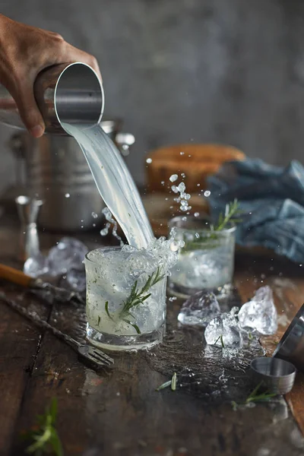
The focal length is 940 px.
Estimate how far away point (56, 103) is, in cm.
101.3
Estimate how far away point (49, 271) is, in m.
1.19
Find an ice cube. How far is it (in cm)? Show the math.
Location: (260, 312)
Endpoints: (257, 330), (264, 286)
Size in the image = √((264 − 257)² + (330 − 286)²) = 45 px
Physical size ≈ 4.7 cm
Depth = focal length × physical size / size in the image = 940 × 4.7 / 45 = 98.2 cm
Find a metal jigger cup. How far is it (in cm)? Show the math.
Location: (273, 375)
Endpoints: (251, 365), (293, 382)
Size in the image = √((293 − 251)² + (382 − 365)²) = 45 px
Physical size ≈ 4.2 cm
Depth = focal length × physical size / size in the image = 940 × 4.2 / 45 = 87.7 cm
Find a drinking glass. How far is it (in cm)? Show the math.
Location: (124, 299)
Endpoints: (116, 247), (131, 348)
Size in the image = √((131 − 116)² + (348 − 247)²) = 102 px
Physical size ≈ 10.1 cm
Depth = focal length × physical size / size in the image = 940 × 10.1 / 102 = 93.1 cm
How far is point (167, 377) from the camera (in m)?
0.88
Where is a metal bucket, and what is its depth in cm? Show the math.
Location: (64, 178)
Endpoints: (56, 135), (73, 229)
Size in the image = √((73 − 56)² + (229 − 135)²) = 96 px
Physical size ≈ 13.9 cm
Depth = focal length × physical size / size in the image = 940 × 13.9 / 96 = 136.1 cm
